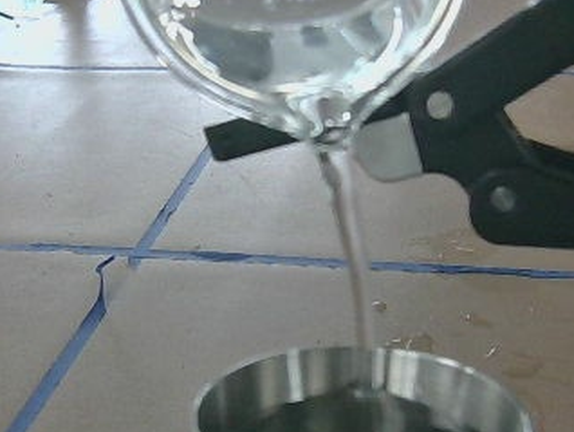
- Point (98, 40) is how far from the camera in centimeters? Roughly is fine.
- Looks like 104 centimetres.
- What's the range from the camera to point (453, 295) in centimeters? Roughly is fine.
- Point (453, 295) sits about 50 centimetres away.
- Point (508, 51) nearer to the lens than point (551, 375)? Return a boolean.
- True
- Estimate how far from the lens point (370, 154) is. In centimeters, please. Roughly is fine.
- 17 centimetres.
